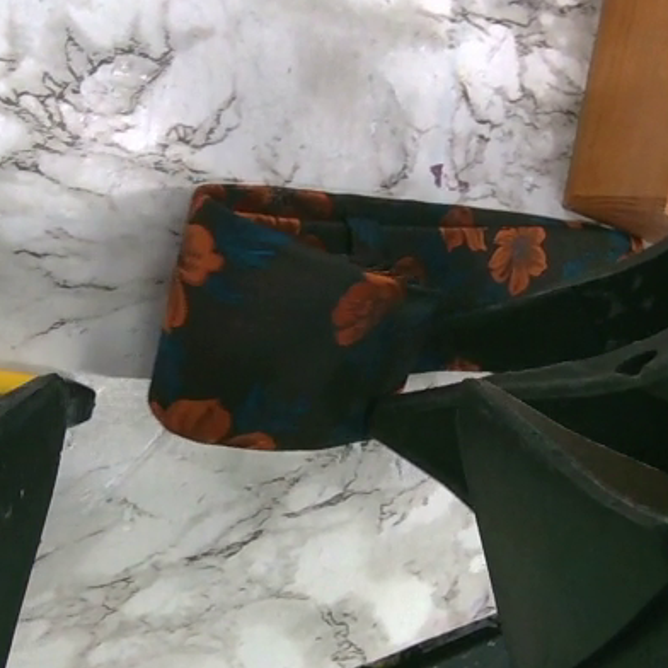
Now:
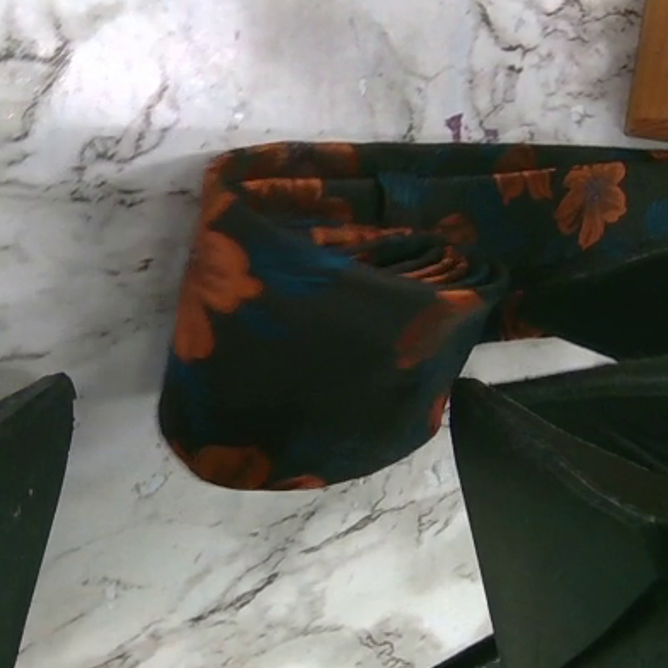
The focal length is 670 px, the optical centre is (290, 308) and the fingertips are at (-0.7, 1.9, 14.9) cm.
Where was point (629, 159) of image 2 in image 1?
[549, 225]
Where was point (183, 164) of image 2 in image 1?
[238, 159]
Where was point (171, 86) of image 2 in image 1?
[238, 97]
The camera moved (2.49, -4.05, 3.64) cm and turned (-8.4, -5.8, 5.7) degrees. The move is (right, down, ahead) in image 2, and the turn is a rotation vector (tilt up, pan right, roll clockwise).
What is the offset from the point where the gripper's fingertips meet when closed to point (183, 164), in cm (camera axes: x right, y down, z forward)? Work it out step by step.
Same point in image 1: (238, 159)
Lens distortion: small
With the camera's turn undone = (238, 159) rotated by (8.4, 5.8, -5.7) degrees = (285, 55)
Shift in y = 55 - 164 = -109 px
Pixels from centre = 55 - 308 = -253 px
Depth = (focal length * move down - pixels from centre * move ahead) / shift = (670 * (-4.05) - (-253) * 3.64) / (-109) = (-2713.5 - (-920.92)) / (-109) = -1792.58 / (-109) = 16.4 cm
Right of the camera = (x - centre x) * depth / focal length = (183 - 290) * 16.4 / 670 = -2.6 cm
Down from the camera = (y - centre y) * depth / focal length = (164 - 308) * 16.4 / 670 = -3.5 cm
From the fingertips = (right, down, depth) - fingertips = (-2.6, -3.5, 16.4) - (-0.7, 1.9, 14.9) = (-1.9, -5.4, 1.5) cm
Between the fingers? no
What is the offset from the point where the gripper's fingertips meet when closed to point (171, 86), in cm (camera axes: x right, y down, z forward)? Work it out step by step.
Same point in image 1: (238, 97)
Lens distortion: small
With the camera's turn undone = (238, 97) rotated by (8.4, 5.8, -5.7) degrees = (278, -12)
Shift in x = 278 - 171 = 107 px
Pixels from centre = 278 - 290 = -12 px
Depth = (focal length * move right - pixels from centre * move ahead) / shift = (670 * 2.49 - (-12) * 3.64) / 107 = (1668.3 - (-43.68)) / 107 = 1711.98 / 107 = 16.0 cm
Right of the camera = (x - centre x) * depth / focal length = (171 - 290) * 16.0 / 670 = -2.8 cm
Down from the camera = (y - centre y) * depth / focal length = (86 - 308) * 16.0 / 670 = -5.3 cm
From the fingertips = (right, down, depth) - fingertips = (-2.8, -5.3, 16.0) - (-0.7, 1.9, 14.9) = (-2.1, -7.2, 1.1) cm
Between the fingers? no
